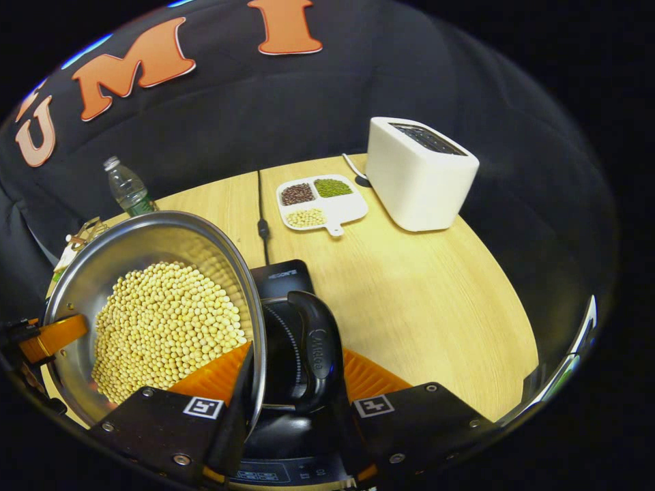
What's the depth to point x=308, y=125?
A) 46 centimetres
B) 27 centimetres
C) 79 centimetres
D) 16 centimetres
A) 46 centimetres

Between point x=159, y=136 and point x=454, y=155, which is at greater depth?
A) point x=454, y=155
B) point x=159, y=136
B) point x=159, y=136

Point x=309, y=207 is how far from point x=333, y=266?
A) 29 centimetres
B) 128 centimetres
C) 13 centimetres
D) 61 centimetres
C) 13 centimetres

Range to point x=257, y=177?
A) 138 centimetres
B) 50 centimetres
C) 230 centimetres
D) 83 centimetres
B) 50 centimetres

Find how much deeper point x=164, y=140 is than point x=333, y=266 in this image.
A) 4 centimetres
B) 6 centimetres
B) 6 centimetres

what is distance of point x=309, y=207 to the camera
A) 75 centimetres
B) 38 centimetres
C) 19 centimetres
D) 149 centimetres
B) 38 centimetres

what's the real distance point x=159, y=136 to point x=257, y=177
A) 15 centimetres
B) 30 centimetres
B) 30 centimetres

